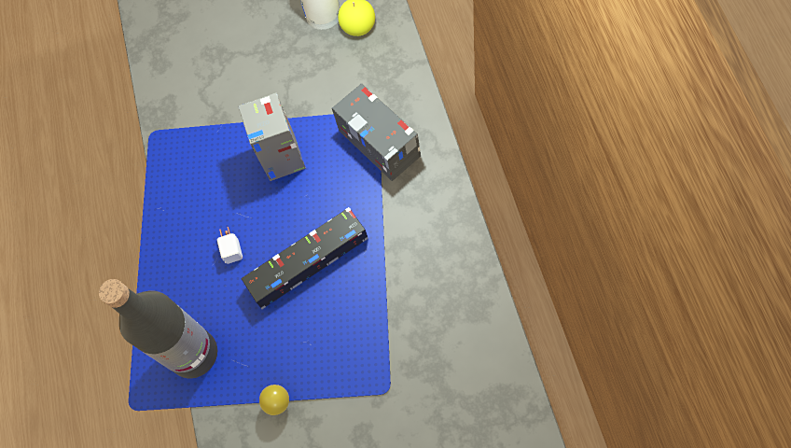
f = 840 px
Operator: Give the true size of the box seen at x=377, y=132 along its longest axis.
Robot: Looks like 0.5 ft.
